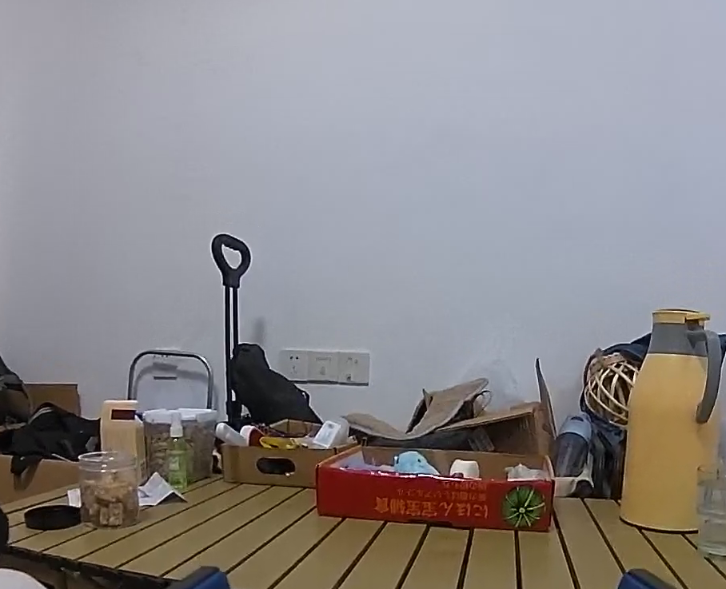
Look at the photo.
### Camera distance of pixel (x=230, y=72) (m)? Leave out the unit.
1.84

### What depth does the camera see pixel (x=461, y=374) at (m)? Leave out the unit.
1.56

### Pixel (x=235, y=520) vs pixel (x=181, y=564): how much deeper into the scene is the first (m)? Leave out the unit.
0.20

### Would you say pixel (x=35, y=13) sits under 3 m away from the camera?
Yep.

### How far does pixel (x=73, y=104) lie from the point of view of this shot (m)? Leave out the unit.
1.96

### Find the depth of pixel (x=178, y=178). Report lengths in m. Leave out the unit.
1.82

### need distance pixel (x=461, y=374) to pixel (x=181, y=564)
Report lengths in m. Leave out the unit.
1.10

